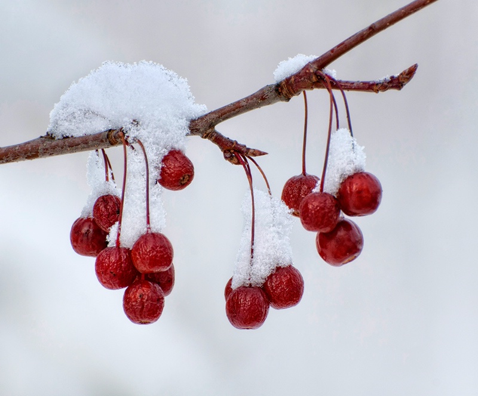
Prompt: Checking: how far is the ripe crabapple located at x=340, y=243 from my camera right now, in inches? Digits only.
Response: 7.0

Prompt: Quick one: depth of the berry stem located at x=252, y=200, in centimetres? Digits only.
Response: 19.6

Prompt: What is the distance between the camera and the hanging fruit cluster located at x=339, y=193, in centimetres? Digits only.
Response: 17.8

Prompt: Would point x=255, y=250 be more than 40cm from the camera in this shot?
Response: No.

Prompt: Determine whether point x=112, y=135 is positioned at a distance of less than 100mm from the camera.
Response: No.

